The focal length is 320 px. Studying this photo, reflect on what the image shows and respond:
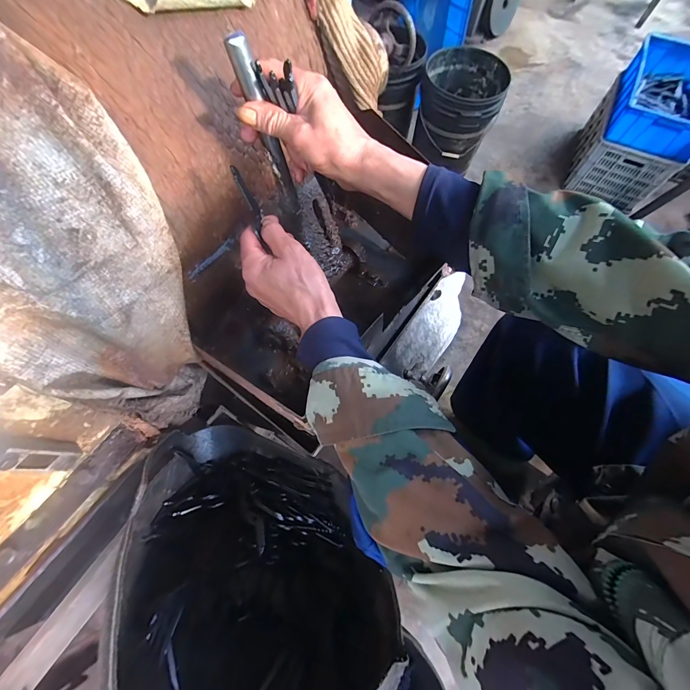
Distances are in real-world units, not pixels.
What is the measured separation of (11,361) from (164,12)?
1.161 feet

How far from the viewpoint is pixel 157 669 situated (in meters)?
0.424

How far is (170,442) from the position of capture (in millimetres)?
512

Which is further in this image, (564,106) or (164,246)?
(564,106)

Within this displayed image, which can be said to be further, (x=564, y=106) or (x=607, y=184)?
(x=564, y=106)

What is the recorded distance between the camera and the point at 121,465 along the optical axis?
48.3 centimetres

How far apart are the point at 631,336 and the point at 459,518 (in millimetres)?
196

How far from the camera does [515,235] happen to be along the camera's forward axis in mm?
269

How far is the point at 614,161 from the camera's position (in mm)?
1482

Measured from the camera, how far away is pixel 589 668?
14.3cm

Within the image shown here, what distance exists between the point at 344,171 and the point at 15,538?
63.2 centimetres

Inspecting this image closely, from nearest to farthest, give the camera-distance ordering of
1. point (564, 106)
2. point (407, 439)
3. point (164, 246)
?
point (407, 439), point (164, 246), point (564, 106)

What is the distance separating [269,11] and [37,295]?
0.417 metres

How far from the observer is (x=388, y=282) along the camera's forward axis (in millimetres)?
616

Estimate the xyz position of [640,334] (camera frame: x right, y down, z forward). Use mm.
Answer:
(227, -8, 247)

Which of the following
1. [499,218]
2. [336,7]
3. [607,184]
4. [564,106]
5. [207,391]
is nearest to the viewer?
[499,218]

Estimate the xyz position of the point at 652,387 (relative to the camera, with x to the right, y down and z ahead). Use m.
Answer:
(0.300, 0.041, 0.314)

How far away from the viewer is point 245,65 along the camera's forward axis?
281 millimetres

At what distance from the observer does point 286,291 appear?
30.2 cm

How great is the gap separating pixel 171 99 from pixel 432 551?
45.6 centimetres

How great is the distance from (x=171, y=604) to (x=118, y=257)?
18.35 inches

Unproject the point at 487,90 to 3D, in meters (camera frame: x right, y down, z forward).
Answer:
(0.676, -1.203, 1.519)

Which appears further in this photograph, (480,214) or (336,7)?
(336,7)
